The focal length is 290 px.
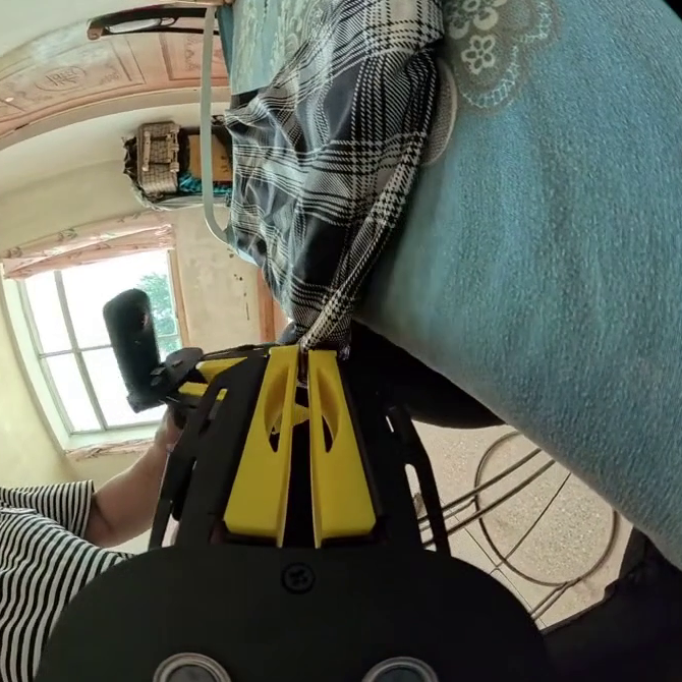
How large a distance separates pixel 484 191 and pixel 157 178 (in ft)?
7.362

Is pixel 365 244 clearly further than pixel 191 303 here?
No

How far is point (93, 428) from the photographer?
2847 mm

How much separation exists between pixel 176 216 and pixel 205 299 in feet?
2.950

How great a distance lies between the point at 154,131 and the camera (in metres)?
1.395

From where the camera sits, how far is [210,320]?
2.840 meters

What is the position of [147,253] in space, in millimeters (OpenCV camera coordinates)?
(-1904, -906, 2367)

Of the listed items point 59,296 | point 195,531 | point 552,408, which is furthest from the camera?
point 59,296

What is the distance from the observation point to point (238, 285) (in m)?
2.807

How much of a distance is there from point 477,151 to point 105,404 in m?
4.200

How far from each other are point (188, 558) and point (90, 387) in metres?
4.063

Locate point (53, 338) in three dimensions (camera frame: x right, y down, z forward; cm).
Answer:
(-335.1, -8.9, 226.8)

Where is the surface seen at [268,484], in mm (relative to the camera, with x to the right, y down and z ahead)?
(-18, 36, 64)

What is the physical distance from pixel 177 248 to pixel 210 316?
784 mm

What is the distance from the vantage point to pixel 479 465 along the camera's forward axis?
74.4cm

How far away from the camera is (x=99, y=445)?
2.678m

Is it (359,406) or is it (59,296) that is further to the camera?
(59,296)

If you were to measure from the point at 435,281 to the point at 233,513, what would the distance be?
102 mm

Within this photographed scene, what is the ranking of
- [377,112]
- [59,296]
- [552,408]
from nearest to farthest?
1. [552,408]
2. [377,112]
3. [59,296]

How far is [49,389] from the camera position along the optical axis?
7.865 ft

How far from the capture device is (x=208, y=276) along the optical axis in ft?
8.701

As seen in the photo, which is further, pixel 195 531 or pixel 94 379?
pixel 94 379

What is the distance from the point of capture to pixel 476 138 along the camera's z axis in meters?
0.080
